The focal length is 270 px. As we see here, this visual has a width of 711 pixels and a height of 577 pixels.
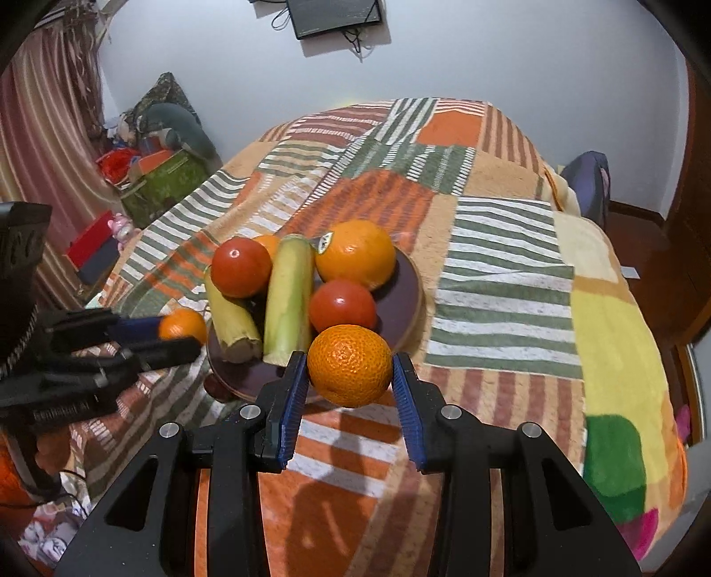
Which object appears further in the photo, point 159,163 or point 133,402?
point 159,163

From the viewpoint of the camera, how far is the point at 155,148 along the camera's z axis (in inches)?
43.57

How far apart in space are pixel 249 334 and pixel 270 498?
0.12 meters

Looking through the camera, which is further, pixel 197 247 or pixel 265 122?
pixel 265 122

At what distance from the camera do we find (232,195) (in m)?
0.46

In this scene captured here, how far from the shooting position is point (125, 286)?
345 millimetres

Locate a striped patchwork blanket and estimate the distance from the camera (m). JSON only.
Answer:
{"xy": [502, 248], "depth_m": 0.241}

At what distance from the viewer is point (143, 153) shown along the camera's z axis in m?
1.08

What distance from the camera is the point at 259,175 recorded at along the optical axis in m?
0.47

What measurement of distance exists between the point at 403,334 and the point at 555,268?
15.1cm

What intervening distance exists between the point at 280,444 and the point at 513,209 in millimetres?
332

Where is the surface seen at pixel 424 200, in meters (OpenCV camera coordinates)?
(0.097, -0.119, 0.325)

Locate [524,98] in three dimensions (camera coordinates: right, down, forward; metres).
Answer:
(0.818, -0.908, 0.826)

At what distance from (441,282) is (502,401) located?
110 mm

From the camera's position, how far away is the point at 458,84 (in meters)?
0.90

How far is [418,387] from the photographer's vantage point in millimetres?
90

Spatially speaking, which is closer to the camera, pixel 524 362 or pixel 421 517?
pixel 421 517

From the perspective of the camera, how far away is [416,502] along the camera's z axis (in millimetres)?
121
